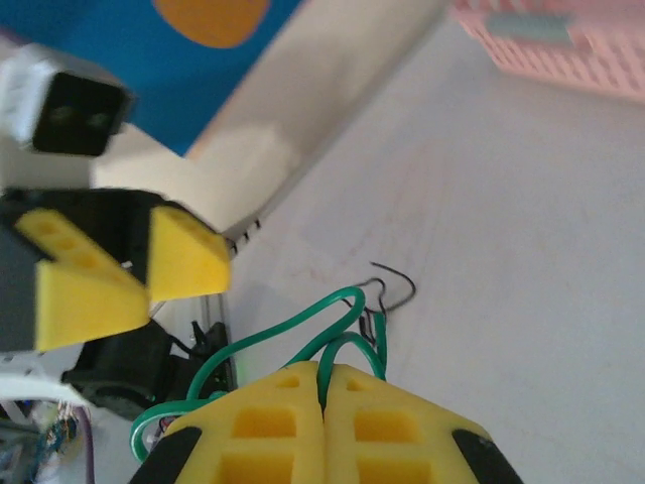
Question: Ranking pixel (457, 185) and pixel (501, 360) by distance from the camera, which comes out farther?
A. pixel (457, 185)
B. pixel (501, 360)
Answer: A

Question: What's the distance from my viewpoint to pixel (515, 72)?
A. 35.2 centimeters
B. 161.7 centimeters
C. 75.4 centimeters
Answer: A

Question: Say the depth of pixel (469, 306).
A. 28.1 centimeters
B. 13.0 centimeters
Answer: A

Question: How far does pixel (604, 322) lie from the point of view of this shot?
A. 21.6 centimeters
B. 65.2 centimeters
C. 37.6 centimeters
D. 113.2 centimeters
Answer: A

